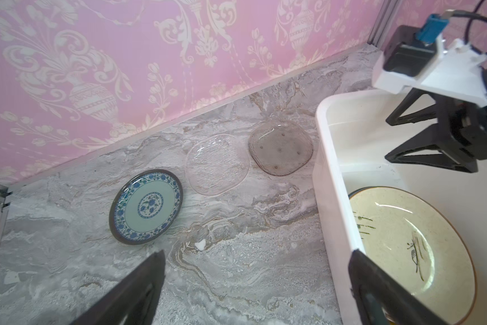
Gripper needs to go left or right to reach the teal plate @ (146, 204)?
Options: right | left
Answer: left
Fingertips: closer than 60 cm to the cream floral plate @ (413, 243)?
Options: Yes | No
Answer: Yes
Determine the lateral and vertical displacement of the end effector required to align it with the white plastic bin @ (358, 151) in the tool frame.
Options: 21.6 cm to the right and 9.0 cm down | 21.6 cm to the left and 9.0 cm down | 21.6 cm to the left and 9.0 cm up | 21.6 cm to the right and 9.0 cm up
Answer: 21.6 cm to the right and 9.0 cm down
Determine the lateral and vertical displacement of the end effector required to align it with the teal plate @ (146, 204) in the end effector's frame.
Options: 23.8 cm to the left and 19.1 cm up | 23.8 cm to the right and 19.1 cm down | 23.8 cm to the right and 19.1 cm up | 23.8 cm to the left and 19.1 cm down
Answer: 23.8 cm to the left and 19.1 cm down
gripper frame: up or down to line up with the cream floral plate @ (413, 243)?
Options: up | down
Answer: down
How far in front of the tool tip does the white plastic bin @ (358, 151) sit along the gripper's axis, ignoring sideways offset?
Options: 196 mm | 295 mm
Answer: 295 mm
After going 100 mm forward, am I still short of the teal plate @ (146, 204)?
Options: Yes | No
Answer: Yes
